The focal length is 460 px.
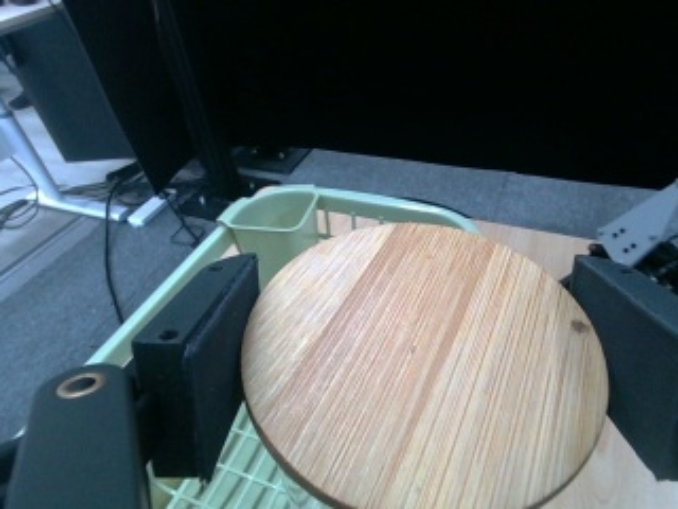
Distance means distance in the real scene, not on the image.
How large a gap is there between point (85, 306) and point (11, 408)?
1.171 feet

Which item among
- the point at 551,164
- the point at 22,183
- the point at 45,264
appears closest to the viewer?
the point at 551,164

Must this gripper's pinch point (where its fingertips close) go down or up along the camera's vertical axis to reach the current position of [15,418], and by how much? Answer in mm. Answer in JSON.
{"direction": "down", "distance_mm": 407}

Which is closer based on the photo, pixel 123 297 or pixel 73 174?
pixel 123 297

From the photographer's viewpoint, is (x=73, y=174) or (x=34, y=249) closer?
(x=34, y=249)

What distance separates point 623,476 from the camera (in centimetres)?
35.7

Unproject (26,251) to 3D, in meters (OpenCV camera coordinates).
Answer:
(-1.142, -0.012, 1.760)

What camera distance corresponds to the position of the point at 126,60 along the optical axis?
1480mm

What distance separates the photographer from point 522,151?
142.2 cm

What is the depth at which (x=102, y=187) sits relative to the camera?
2.026 metres

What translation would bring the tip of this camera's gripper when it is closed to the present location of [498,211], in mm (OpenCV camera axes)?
(561, -164, 1509)

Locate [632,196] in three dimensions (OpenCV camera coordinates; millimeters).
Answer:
(1069, -213, 1587)

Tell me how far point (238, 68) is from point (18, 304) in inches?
41.61

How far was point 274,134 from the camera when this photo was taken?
1.737 metres

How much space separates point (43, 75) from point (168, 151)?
57.2 centimetres

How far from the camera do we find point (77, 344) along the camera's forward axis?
4.544 ft

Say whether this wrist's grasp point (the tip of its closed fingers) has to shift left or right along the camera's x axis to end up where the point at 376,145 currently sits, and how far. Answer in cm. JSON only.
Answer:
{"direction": "right", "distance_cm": 11.4}

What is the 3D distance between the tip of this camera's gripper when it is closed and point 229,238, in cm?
32.4

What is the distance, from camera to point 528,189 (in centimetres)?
169.6

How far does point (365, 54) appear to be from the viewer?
4.635ft

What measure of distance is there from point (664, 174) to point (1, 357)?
2020 mm

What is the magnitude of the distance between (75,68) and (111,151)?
0.341 meters

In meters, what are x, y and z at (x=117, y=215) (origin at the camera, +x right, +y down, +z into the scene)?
(-0.862, -0.154, 1.857)

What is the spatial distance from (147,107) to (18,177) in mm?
1033

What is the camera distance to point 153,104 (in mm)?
1608

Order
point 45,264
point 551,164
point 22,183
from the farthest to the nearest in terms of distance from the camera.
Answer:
1. point 22,183
2. point 45,264
3. point 551,164

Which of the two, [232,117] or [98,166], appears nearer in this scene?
[232,117]
